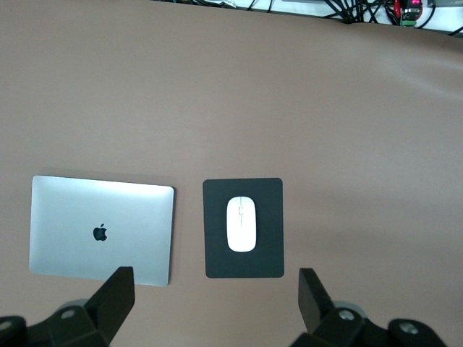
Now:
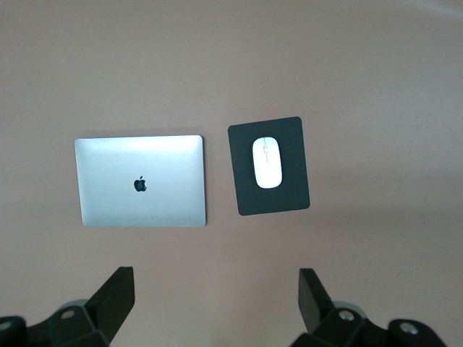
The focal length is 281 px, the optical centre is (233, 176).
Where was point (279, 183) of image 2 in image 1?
[252, 247]
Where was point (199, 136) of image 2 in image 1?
[170, 188]
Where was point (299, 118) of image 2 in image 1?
[280, 179]
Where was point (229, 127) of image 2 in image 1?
[205, 181]
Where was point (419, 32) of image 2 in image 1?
[409, 106]
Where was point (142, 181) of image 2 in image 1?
[103, 230]
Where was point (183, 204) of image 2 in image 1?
[145, 259]
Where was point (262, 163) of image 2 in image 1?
[236, 225]
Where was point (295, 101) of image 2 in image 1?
[277, 161]
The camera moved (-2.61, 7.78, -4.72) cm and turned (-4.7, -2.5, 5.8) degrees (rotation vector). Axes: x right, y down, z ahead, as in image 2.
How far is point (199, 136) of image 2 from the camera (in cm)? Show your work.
Match in image 1: (170, 188)
Lens distortion: small
Corrected for the turn = (170, 188) rotated by (4.7, 2.5, -5.8) degrees = (183, 171)
Disparity in y = 171 − 136 = 35 px
Pixels from centre = 171 − 176 = -5 px
Depth = (focal length × move down − pixels from centre × move ahead) ÷ disparity = (281 × 7.78 − (-5) × (-4.72)) ÷ 35 = (2186.18 − 23.6) ÷ 35 = 2162.58 ÷ 35 = 61.8 cm
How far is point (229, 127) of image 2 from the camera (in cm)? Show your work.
Match in image 1: (205, 181)
Lens distortion: small
Corrected for the turn = (205, 181) rotated by (4.7, 2.5, -5.8) degrees = (217, 160)
Disparity in y = 160 − 127 = 33 px
Pixels from centre = 160 − 176 = -16 px
Depth = (focal length × move down − pixels from centre × move ahead) ÷ disparity = (281 × 7.78 − (-16) × (-4.72)) ÷ 33 = (2186.18 − 75.52) ÷ 33 = 2110.66 ÷ 33 = 64.0 cm
